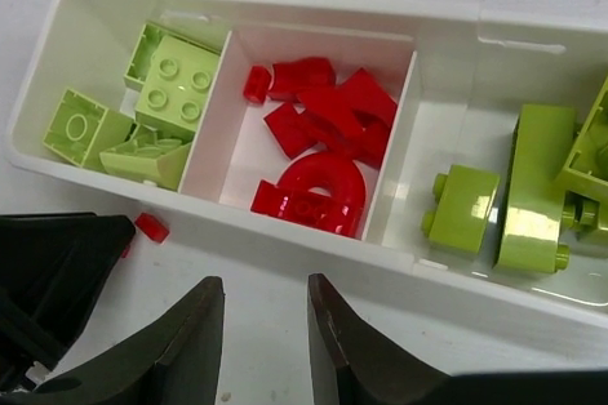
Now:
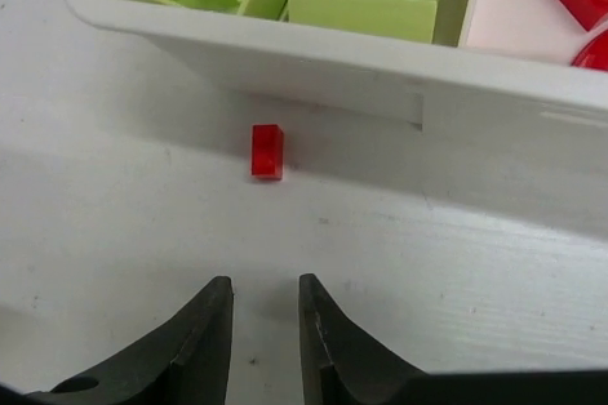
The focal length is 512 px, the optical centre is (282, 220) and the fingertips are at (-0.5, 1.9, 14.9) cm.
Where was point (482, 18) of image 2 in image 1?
[241, 147]
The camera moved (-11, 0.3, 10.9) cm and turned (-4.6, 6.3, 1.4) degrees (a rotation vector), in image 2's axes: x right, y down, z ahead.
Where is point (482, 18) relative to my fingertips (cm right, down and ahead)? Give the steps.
Same point in image 1: (241, 147)
Lens distortion: small
Corrected for the turn = (241, 147) rotated by (4.6, -6.3, -1.4) degrees = (180, 105)
Parallax in x = 180 - 482 = -302 px
Pixels from centre = 180 - 282 = -102 px
Depth = (focal length * move right - pixels from centre * move ahead) / parallax = (512 * (-11) - (-102) * 10.9) / (-302) = (-5632 - (-1111.8)) / (-302) = -4520.2 / (-302) = 15.0 cm
Right of the camera = (x - centre x) * depth / focal length = (482 - 282) * 15.0 / 512 = 5.9 cm
Down from the camera = (y - centre y) * depth / focal length = (18 - 220) * 15.0 / 512 = -5.9 cm
From the fingertips = (right, down, depth) - fingertips = (5.9, -5.9, 15.0) - (-0.5, 1.9, 14.9) = (6.4, -7.8, 0.1) cm
Is that point where the fingertips would close? no
